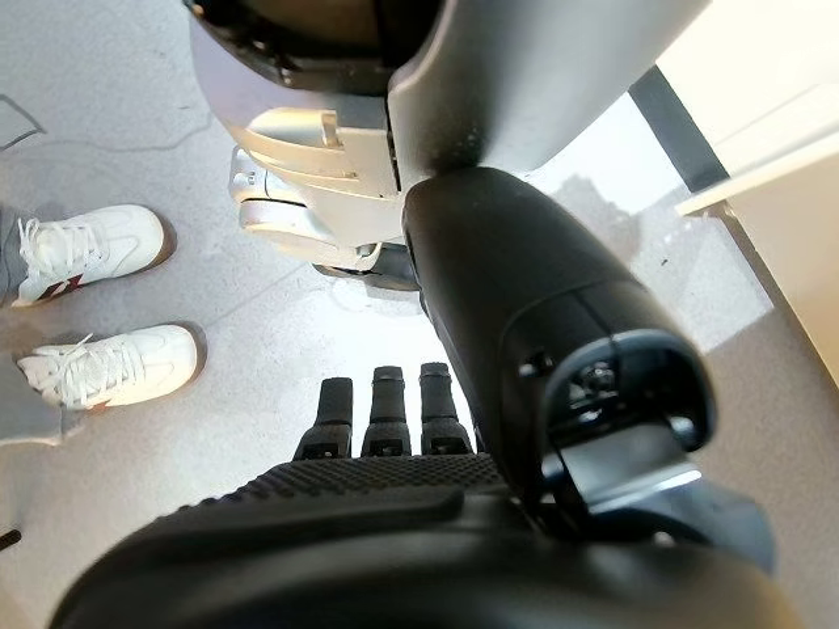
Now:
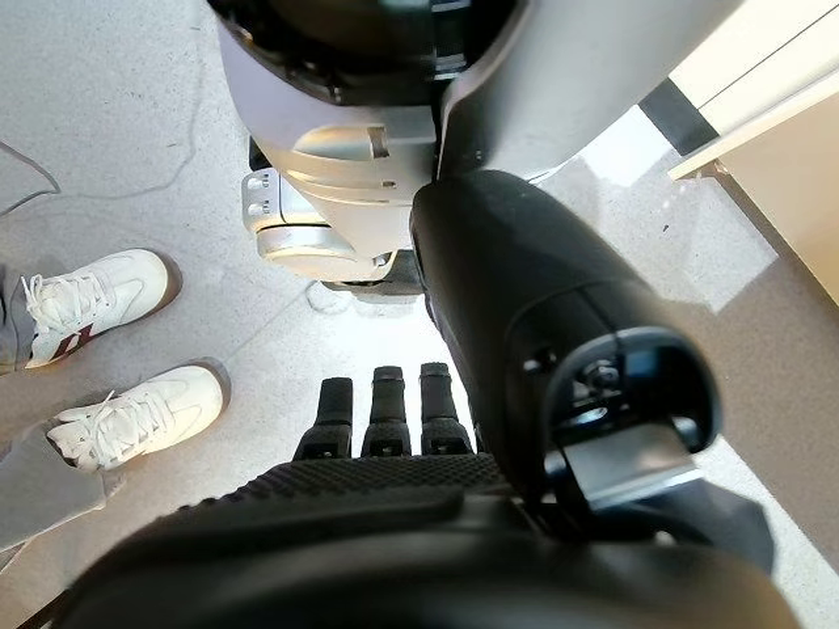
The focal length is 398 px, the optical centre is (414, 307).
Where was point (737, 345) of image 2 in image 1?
[718, 390]
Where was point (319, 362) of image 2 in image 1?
[299, 343]
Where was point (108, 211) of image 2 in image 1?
[113, 163]
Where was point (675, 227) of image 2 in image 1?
[674, 262]
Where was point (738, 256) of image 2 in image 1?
[733, 301]
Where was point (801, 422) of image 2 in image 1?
[771, 477]
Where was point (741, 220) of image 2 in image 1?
[741, 266]
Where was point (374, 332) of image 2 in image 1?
[357, 322]
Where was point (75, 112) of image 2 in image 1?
[96, 61]
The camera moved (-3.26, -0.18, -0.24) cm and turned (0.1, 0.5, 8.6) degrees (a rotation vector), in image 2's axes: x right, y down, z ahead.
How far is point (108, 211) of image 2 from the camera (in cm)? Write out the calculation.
Same point in image 1: (113, 163)
Lens distortion: small
With the camera's turn undone = (113, 163) rotated by (-0.1, -0.5, -8.6) degrees = (89, 210)
Disparity in x = 89 − 108 = -19 px
Pixels from centre = 89 − 414 = -325 px
Depth = (focal length × move right − pixels from centre × move ahead) / disparity = (398 × (-3.26) − (-325) × (-0.24)) / (-19) = (-1297.48 − 78) / (-19) = -1375.48 / (-19) = 72.4 cm
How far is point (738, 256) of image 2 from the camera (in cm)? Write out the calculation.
Same point in image 1: (733, 301)
Lens distortion: small
With the camera's turn undone = (733, 301) rotated by (-0.1, -0.5, -8.6) degrees = (723, 255)
Disparity in x = 723 − 738 = -15 px
Pixels from centre = 723 − 414 = 309 px
Depth = (focal length × move right − pixels from centre × move ahead) / disparity = (398 × (-3.26) − 309 × (-0.24)) / (-15) = (-1297.48 − (-74.16)) / (-15) = -1223.32 / (-15) = 81.6 cm
